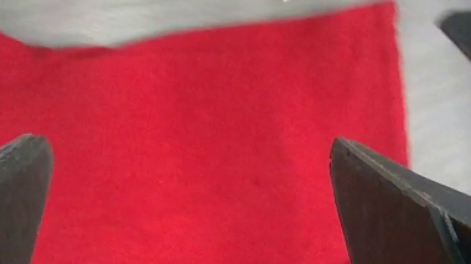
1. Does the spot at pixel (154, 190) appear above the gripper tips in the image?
no
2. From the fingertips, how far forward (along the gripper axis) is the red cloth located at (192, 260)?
2.5 inches
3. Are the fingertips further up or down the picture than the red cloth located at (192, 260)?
up
